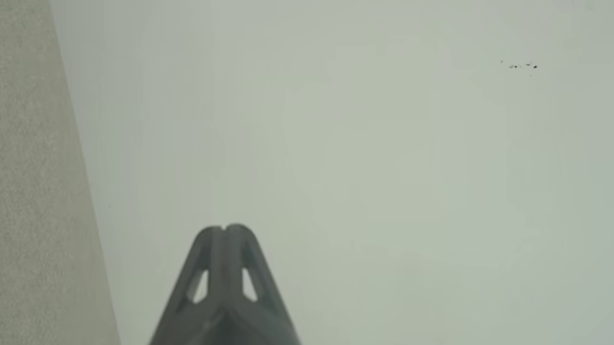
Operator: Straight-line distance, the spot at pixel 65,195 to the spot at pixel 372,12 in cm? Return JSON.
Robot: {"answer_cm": 37.8}
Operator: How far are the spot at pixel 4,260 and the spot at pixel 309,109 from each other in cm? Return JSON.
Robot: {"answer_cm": 39.6}
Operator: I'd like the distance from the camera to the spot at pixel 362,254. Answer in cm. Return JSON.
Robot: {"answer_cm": 65.5}
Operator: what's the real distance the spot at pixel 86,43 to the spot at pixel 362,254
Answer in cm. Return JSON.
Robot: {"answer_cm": 44.1}
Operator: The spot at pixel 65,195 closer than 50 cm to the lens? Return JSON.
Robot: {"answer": true}
